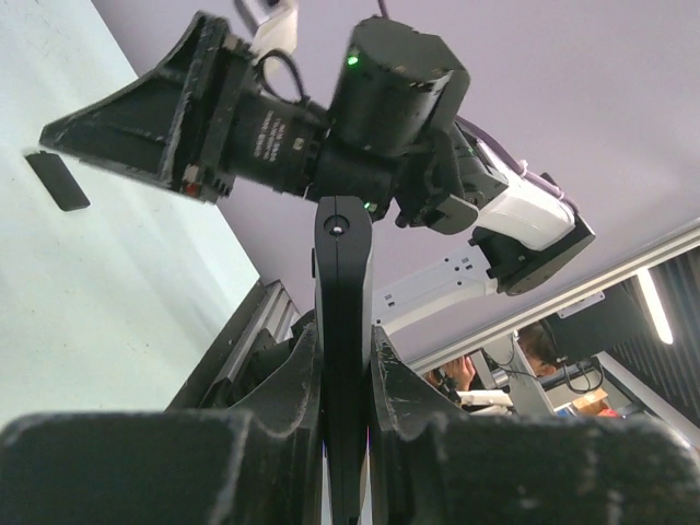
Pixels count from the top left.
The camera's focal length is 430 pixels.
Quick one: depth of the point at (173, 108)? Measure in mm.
250 mm
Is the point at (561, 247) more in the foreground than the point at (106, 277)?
No
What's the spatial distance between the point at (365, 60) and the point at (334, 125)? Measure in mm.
49 mm
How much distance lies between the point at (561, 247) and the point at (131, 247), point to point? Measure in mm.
470 mm
